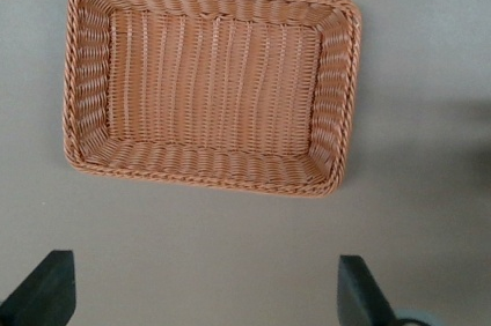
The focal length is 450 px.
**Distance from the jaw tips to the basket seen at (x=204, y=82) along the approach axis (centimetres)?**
Roughly 43.2 centimetres ahead of the tips.

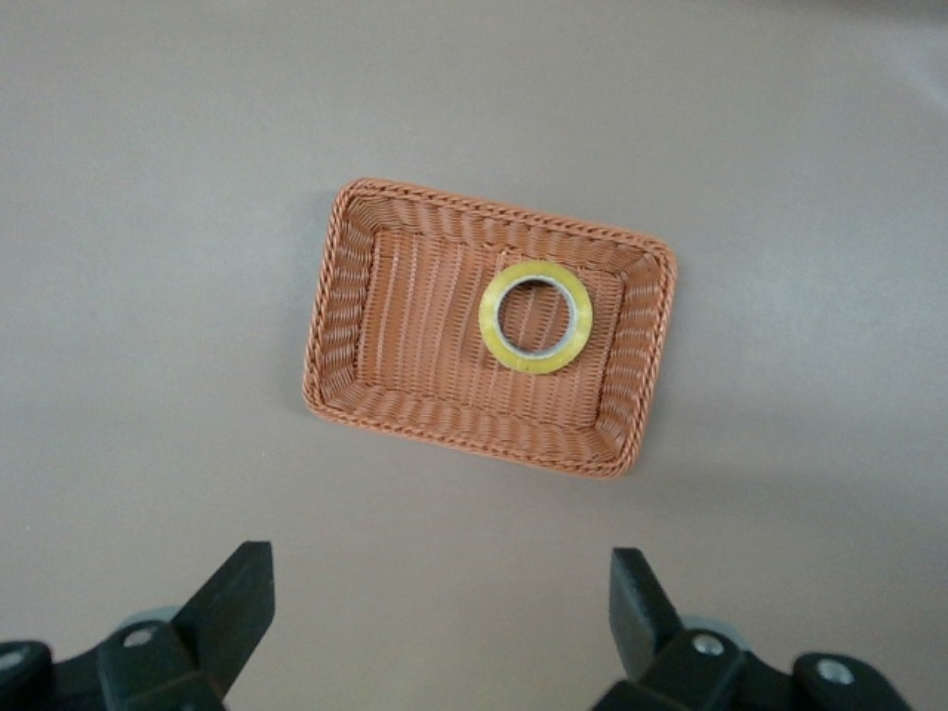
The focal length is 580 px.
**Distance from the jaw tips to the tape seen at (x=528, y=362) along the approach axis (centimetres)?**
Roughly 41.3 centimetres ahead of the tips.

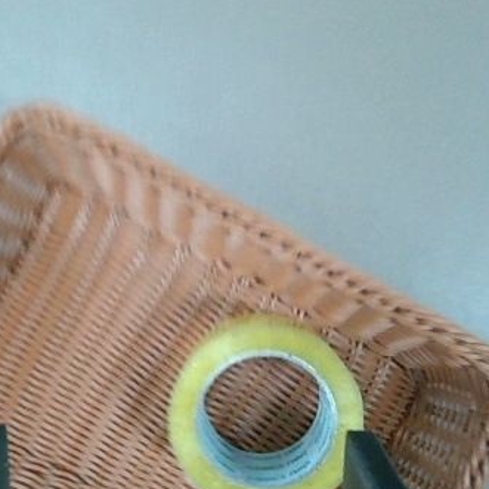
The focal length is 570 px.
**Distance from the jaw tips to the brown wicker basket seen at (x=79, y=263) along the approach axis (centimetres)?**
Roughly 21.6 centimetres ahead of the tips.

